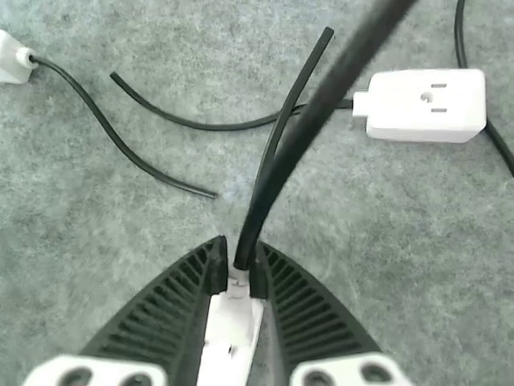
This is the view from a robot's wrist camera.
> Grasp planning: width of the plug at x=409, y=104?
3.3 cm
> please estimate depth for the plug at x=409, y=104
16.8 cm
